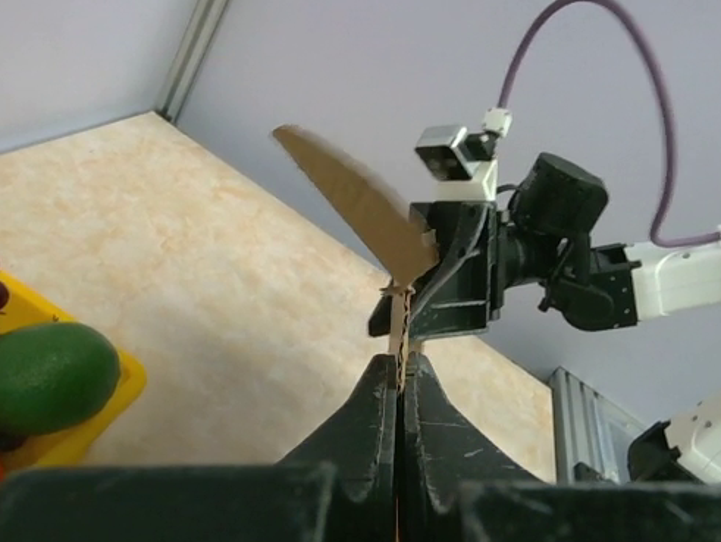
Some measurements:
Prompt: From the camera's viewpoint, is the surface at (401, 389) closer in than the surface at (505, 254)?
Response: yes

Prompt: So how far is the surface at (505, 254) from the surface at (337, 127)? In centimetres, please. Digits only.
Response: 45.1

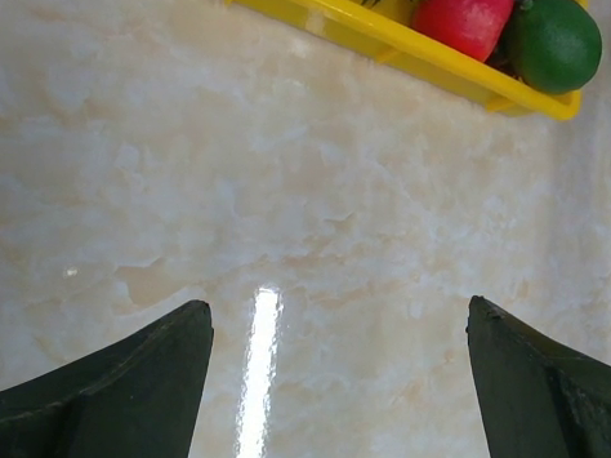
Prompt: From the camera's viewpoint, is the surface at (186, 444) closer in than the surface at (494, 160)?
Response: yes

Prompt: So how far is the surface at (231, 107) from the surface at (310, 223)? In centimetres, please. Digits only.
Response: 10.0

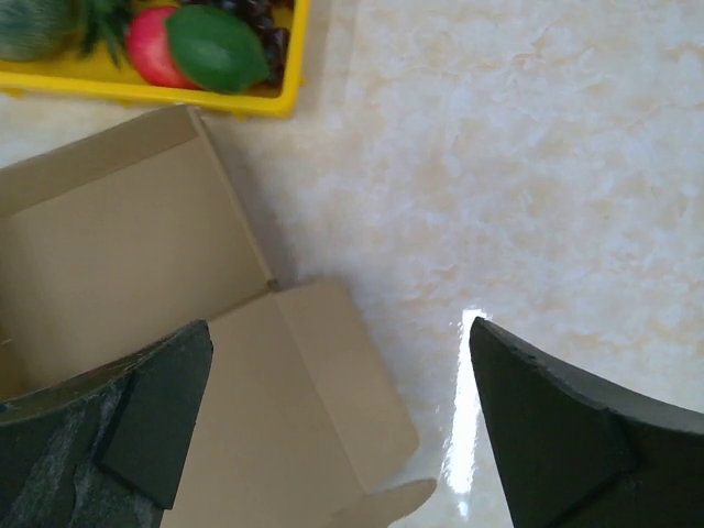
Prompt: From the camera's viewpoint, is the surface at (285, 67) closer in than the surface at (45, 488)?
Response: no

Prompt: So how far is the surface at (81, 437) from the surface at (285, 67)? In centimetres, please. Digits only.
Response: 39.5

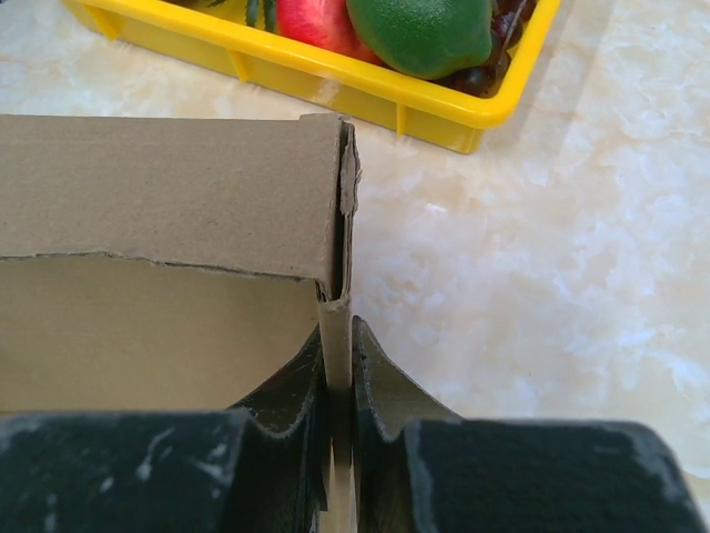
Prompt: From the camera's viewpoint, is the surface at (144, 491) closer in than the surface at (14, 329)?
Response: yes

Prompt: So how far is the surface at (235, 253) from the surface at (545, 156)? In centimetres, please. Digits only.
Response: 26.6

